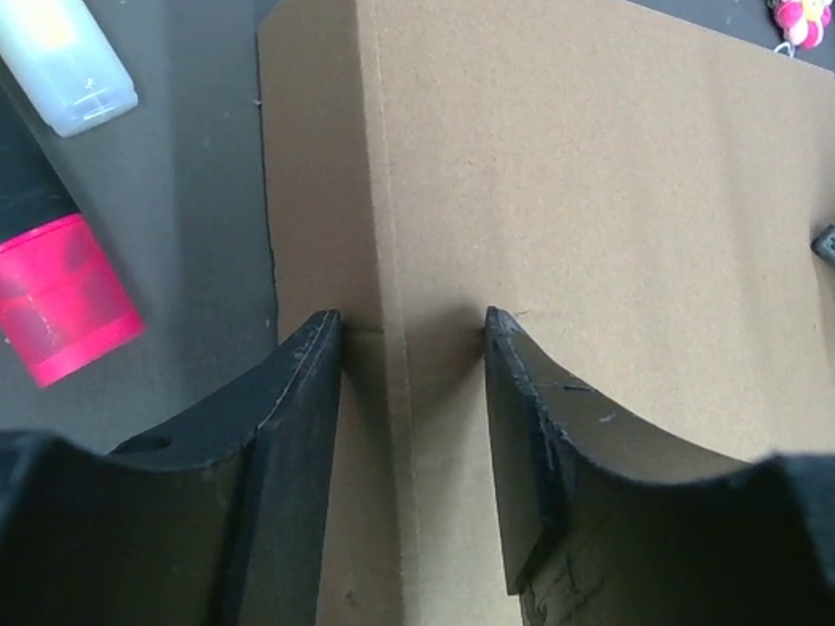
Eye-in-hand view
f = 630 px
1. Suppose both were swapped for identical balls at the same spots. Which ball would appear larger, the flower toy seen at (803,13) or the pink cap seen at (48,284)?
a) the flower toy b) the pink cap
b) the pink cap
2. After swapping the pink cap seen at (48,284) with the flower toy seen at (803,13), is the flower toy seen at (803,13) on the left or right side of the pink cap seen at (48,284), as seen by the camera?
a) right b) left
b) left
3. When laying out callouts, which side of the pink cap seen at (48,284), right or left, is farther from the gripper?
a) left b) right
a) left
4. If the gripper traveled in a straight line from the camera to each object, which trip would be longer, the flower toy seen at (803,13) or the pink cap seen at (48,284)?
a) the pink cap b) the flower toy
b) the flower toy
